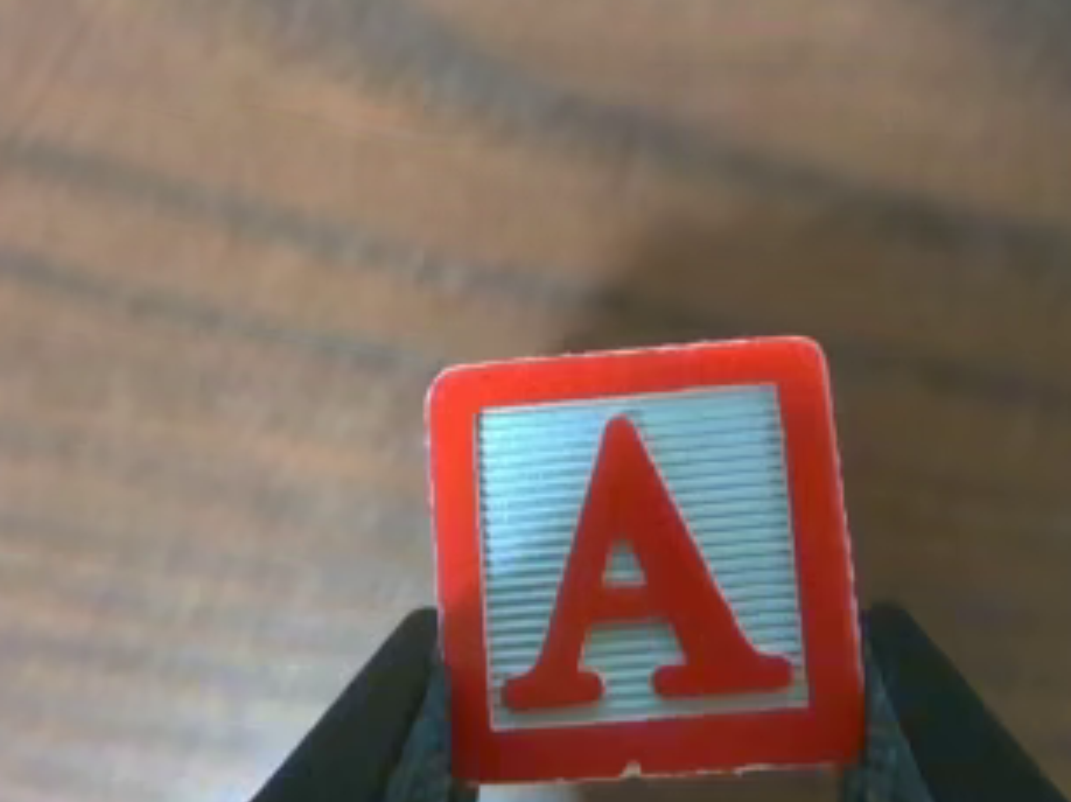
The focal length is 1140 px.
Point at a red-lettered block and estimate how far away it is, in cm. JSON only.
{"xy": [635, 481], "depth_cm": 8.3}
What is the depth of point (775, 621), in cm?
8.0
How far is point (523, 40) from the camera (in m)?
0.122
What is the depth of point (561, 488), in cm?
8.3
